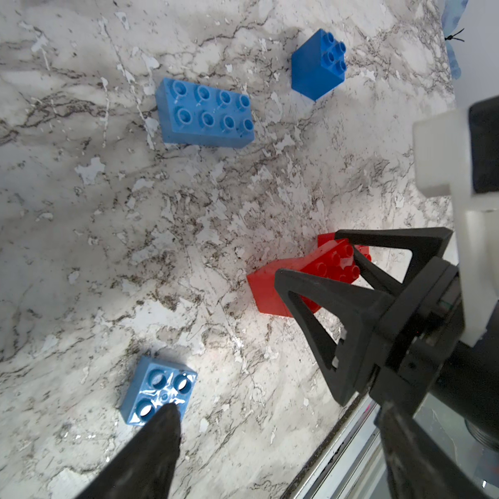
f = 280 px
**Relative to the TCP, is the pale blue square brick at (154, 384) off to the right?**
no

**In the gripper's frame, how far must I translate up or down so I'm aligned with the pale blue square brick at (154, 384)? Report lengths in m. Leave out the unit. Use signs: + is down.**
0.050

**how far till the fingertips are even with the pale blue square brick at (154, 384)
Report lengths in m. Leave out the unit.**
0.052

